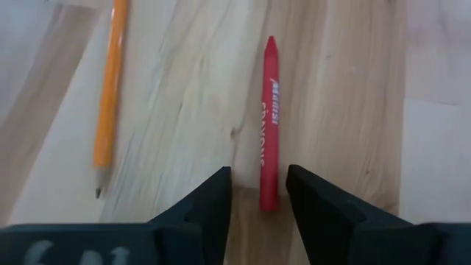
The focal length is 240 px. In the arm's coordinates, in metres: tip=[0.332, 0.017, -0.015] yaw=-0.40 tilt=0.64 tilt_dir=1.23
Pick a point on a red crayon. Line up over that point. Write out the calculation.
Red crayon: pixel (269, 125)
Going straight down, the gripper lands at: (260, 176)
Gap right in the picture: about 0.004 m
Gap up in the picture: about 0.021 m
Picture right, in the arm's axes = (cos(yaw), sin(yaw)) = (cos(-0.40), sin(-0.40)) = (0.921, -0.389)
Picture up, in the arm's axes = (-sin(yaw), cos(yaw)) = (0.389, 0.921)
Move = gap right * picture right + gap up * picture up = 0.004 * (0.921, -0.389) + 0.021 * (0.389, 0.921) = (0.012, 0.018) m
Goal = tip + move = (0.332, 0.017) + (0.012, 0.018) = (0.344, 0.035) m
Length of the move = sqrt(0.012^2 + 0.018^2) = 0.022 m
Lined up already (within 0.02 m)? 0.022 >= 0.02, so no
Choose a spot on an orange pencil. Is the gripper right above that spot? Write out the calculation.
Orange pencil: pixel (109, 96)
Going straight down, the gripper lands at: (260, 176)
Gap right in the picture: about -0.074 m
Gap up in the picture: about 0.038 m
Picture right, in the arm's axes = (cos(yaw), sin(yaw)) = (cos(-0.40), sin(-0.40)) = (0.921, -0.389)
Picture up, in the arm's axes = (-sin(yaw), cos(yaw)) = (0.389, 0.921)
Move = gap right * picture right + gap up * picture up = -0.074 * (0.921, -0.389) + 0.038 * (0.389, 0.921) = (-0.053, 0.064) m
Goal = tip + move = (0.332, 0.017) + (-0.053, 0.064) = (0.279, 0.081) m
Length of the move = sqrt((-0.053)^2 + 0.064^2) = 0.083 m
Lined up (within 0.02 m)? 0.083 >= 0.02, so no
